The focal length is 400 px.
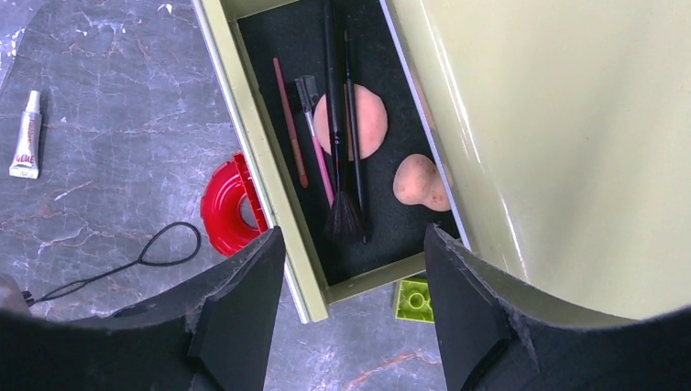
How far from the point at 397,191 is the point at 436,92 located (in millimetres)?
134

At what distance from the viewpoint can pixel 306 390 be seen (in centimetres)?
34.0

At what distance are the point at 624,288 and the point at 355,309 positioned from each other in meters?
0.220

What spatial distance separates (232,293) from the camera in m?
0.088

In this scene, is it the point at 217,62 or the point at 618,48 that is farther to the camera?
the point at 217,62

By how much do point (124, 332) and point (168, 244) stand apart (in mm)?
315

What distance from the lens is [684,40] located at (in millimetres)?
152

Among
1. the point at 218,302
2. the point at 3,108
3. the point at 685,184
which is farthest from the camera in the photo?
the point at 3,108

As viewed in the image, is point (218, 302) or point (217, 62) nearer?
point (218, 302)

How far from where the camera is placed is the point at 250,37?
318 millimetres

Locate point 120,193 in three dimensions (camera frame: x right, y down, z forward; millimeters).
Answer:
(-188, -2, 336)

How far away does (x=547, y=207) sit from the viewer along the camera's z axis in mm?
162

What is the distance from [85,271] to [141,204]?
7.2cm

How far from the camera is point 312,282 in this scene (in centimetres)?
26.0

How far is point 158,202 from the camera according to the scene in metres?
0.337

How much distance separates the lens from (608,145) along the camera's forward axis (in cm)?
15.7

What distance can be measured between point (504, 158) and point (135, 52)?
12.51 inches

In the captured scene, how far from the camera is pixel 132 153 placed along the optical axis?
1.104ft

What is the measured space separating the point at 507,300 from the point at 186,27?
0.351m

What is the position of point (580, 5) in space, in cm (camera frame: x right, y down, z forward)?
(9.6, -7.7, 15.6)

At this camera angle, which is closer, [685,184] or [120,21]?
[685,184]

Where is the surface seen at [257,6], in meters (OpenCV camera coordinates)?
(-0.068, -0.148, 0.311)

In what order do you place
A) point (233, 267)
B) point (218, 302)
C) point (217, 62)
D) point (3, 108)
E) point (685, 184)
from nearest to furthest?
1. point (218, 302)
2. point (233, 267)
3. point (685, 184)
4. point (217, 62)
5. point (3, 108)
